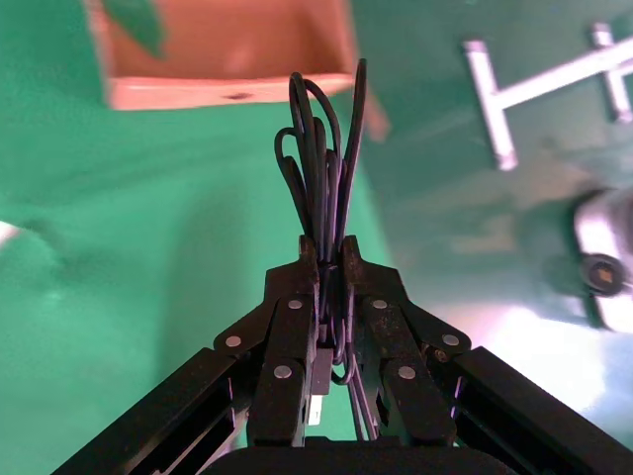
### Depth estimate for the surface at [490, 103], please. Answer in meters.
1.420 m

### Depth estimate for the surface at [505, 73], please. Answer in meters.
1.490 m

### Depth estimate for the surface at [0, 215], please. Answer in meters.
0.259 m

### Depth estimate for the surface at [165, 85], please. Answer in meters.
0.275 m

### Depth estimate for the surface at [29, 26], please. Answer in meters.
0.274 m

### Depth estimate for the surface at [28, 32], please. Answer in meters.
0.274 m

